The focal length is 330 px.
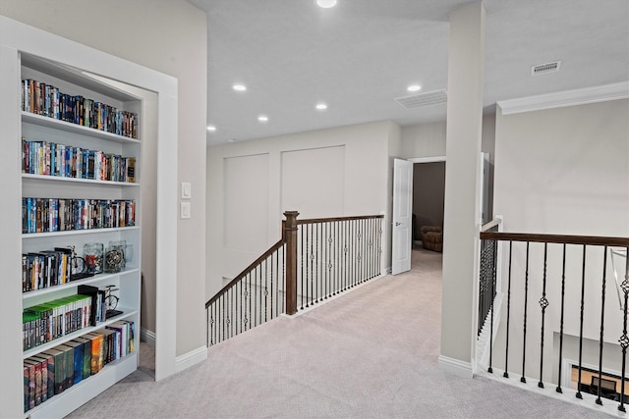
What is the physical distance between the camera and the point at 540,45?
2848 millimetres

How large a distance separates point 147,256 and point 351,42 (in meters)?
2.40

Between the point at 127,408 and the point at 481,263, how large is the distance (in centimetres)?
271

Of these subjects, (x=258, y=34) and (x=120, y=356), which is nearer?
(x=120, y=356)

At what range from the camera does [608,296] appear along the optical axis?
411cm

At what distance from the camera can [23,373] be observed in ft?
5.13

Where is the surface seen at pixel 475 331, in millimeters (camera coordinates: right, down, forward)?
(1176, 892, 2385)

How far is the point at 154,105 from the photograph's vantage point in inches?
83.3

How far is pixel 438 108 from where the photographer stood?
4730 mm

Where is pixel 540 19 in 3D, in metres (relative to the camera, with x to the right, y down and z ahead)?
(1.69, -1.43, 2.45)

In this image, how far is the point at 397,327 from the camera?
3.22 meters

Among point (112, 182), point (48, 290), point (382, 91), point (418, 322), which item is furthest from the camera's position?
point (382, 91)

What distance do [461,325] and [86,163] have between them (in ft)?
8.84

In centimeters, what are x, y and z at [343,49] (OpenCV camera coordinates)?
(27, -147, 299)

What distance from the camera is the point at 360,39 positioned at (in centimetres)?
280

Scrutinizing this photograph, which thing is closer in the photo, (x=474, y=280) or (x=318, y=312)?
(x=474, y=280)

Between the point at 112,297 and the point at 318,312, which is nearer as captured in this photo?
the point at 112,297

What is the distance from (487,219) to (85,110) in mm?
5334

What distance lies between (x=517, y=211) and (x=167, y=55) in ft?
15.4

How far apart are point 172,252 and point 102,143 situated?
2.73ft

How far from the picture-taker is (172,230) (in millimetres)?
2209

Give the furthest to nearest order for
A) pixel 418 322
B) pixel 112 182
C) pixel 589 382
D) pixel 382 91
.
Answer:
pixel 589 382 > pixel 382 91 > pixel 418 322 > pixel 112 182

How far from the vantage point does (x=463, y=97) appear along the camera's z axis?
2312mm
